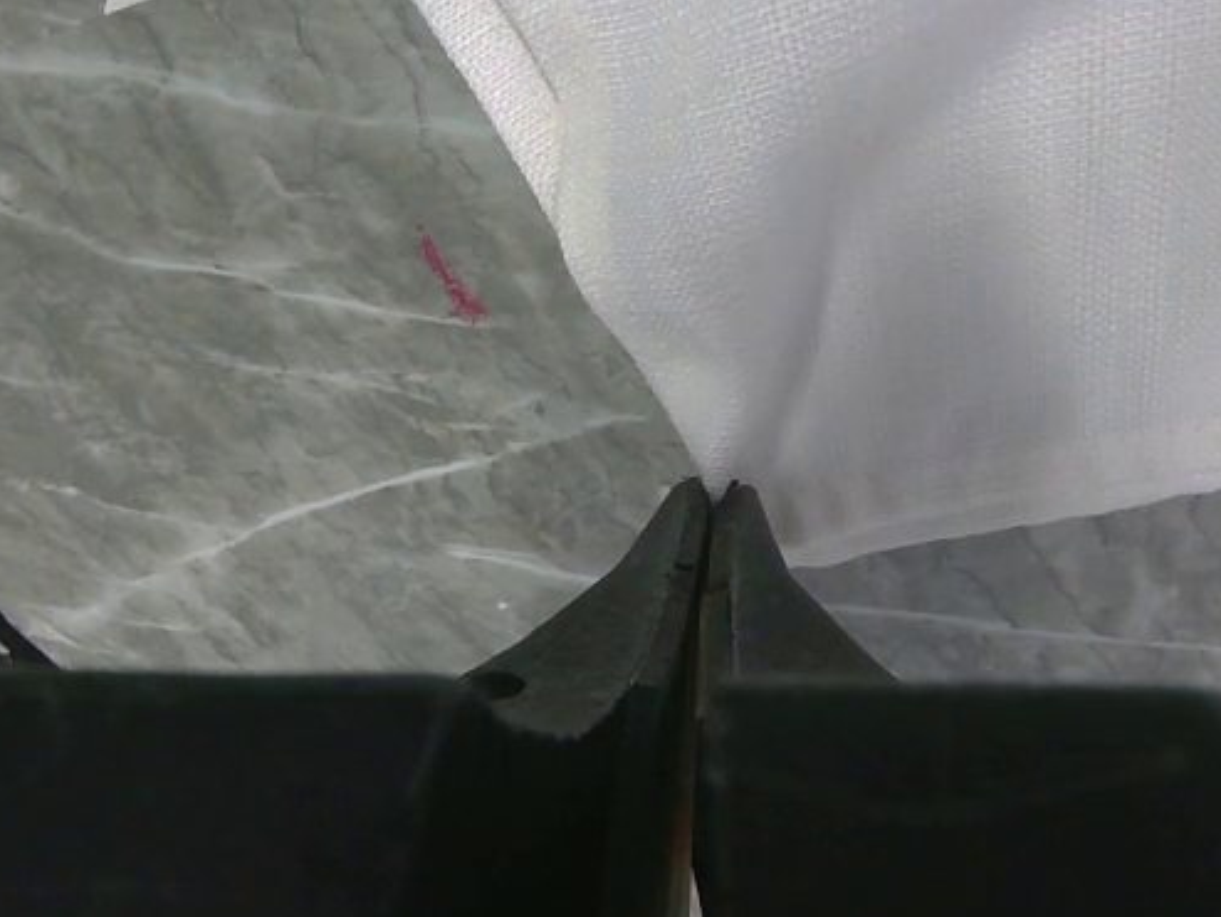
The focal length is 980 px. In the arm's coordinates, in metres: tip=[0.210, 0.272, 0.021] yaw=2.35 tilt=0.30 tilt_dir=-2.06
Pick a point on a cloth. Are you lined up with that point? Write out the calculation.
Cloth: pixel (1007, 159)
Where the gripper would land: (719, 480)
Gap right in the picture ~ 0.037 m
Gap up in the picture ~ 0.055 m
Picture right, in the arm's axes = (cos(yaw), sin(yaw)) = (cos(2.35), sin(2.35)) = (-0.703, 0.711)
Picture up, in the arm's axes = (-sin(yaw), cos(yaw)) = (-0.711, -0.703)
Move = gap right * picture right + gap up * picture up = 0.037 * (-0.703, 0.711) + 0.055 * (-0.711, -0.703) = (-0.065, -0.012) m
Goal = tip + move = (0.210, 0.272) + (-0.065, -0.012) = (0.145, 0.260) m
Length of the move = sqrt((-0.065)**2 + (-0.012)**2) = 0.066 m
Lined up (within 0.02 m)? 0.066 >= 0.02, so no
